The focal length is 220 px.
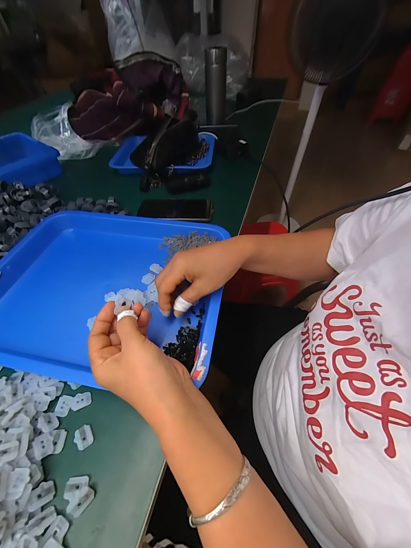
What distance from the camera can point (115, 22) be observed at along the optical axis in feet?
3.65

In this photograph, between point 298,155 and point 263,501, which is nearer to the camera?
point 263,501

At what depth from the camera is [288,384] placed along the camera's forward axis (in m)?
0.32

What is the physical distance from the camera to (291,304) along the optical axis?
63.7 cm

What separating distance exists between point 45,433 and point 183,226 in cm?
34.7

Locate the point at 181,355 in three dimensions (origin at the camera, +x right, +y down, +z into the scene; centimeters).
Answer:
(-3.2, 10.9, 29.4)

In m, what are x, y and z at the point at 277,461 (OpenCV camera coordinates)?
(0.117, 0.305, 0.359)

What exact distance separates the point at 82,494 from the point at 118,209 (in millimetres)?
465

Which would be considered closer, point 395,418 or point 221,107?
point 395,418

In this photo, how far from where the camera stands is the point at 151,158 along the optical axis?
54.8cm

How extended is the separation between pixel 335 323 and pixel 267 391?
216 mm

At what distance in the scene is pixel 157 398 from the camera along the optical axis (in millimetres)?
194

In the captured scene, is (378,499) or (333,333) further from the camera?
(333,333)

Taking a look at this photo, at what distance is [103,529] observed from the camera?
0.674ft

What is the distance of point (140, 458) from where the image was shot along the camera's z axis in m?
0.24

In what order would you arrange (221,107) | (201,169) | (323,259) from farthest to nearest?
(221,107) → (201,169) → (323,259)

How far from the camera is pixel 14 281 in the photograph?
15.39 inches

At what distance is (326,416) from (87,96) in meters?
0.97

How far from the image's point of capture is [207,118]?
2.863 feet

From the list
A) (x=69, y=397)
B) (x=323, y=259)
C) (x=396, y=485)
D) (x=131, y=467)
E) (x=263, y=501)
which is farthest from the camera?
(x=323, y=259)

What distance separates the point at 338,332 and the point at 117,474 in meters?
0.28

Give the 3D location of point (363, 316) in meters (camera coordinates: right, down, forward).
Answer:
(0.165, 0.045, 0.231)

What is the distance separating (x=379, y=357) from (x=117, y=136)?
0.89 meters
